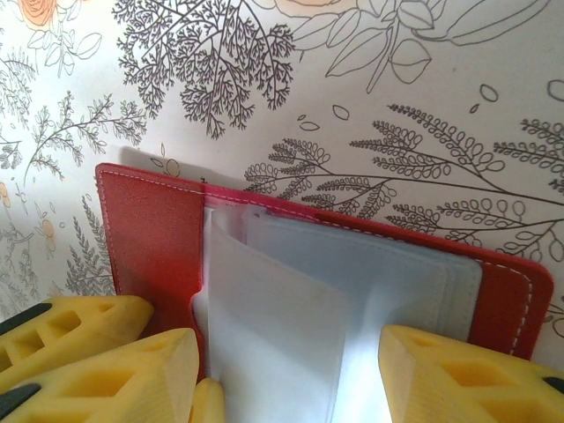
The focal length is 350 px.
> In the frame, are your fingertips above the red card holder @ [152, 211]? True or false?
false
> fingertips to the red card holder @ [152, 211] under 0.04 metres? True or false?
false
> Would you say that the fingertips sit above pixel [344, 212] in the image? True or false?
false
